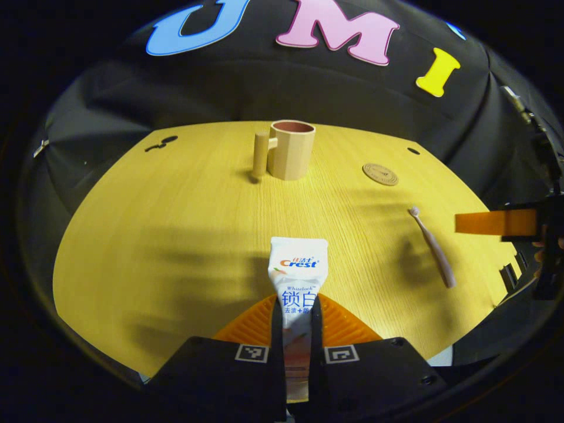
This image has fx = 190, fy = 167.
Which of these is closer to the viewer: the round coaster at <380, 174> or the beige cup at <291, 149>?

The beige cup.

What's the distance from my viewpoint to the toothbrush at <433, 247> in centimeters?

23.8 centimetres.

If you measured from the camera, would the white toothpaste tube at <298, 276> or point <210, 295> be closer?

The white toothpaste tube at <298, 276>.

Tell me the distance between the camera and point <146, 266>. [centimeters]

18.8 centimetres.

